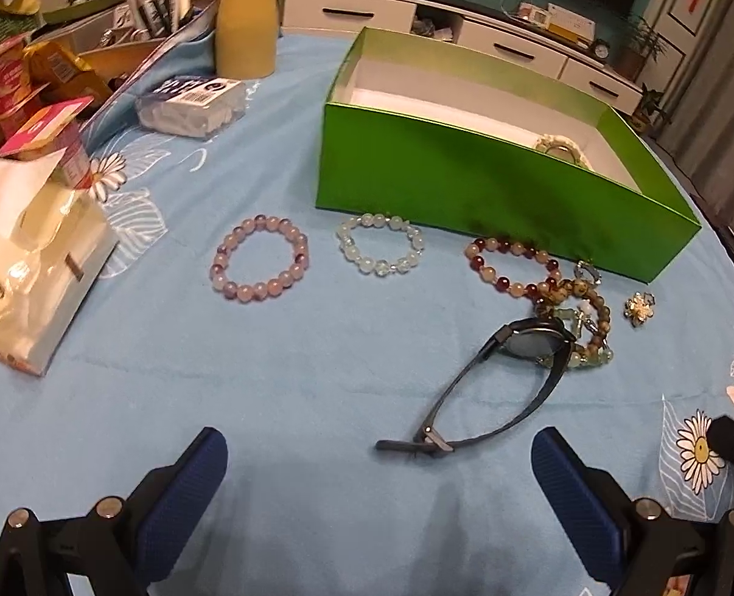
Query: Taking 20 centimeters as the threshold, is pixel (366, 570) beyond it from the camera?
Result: No
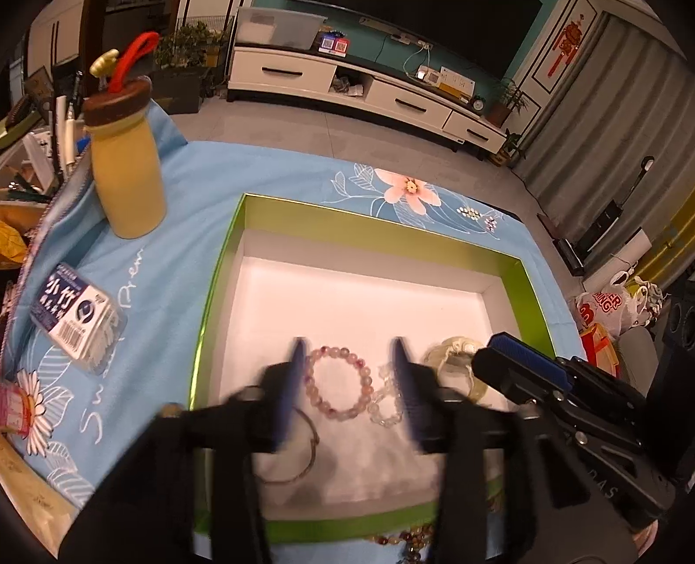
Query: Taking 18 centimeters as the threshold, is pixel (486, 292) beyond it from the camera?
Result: Yes
